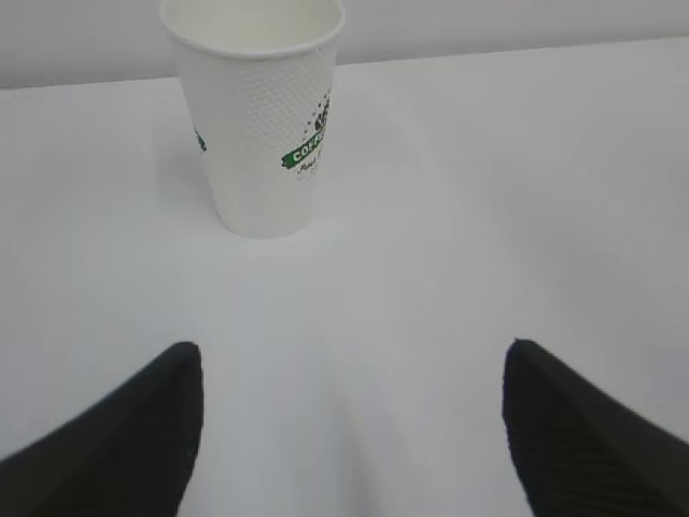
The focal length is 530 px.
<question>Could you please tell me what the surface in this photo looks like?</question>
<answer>It is a plain, smooth, pale grey or white surface with a straight far edge.</answer>
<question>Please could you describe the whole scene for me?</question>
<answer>A white paper cup with a green label and dark printing stands upright near the far edge of a pale, bare surface. Two dark, blurry gripper fingers reach in from the bottom left and bottom right corners. Nothing else is resting on the surface in view.</answer>
<question>Could you estimate how far the paper cup at <264, 130> is from the camera?</question>
<answer>245 millimeters.</answer>
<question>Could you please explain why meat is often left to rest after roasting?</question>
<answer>Resting lets the juices settle back through the meat, so less is lost when it is carved.</answer>
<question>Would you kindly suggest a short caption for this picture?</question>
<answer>Paper coffee cup before a gripper</answer>
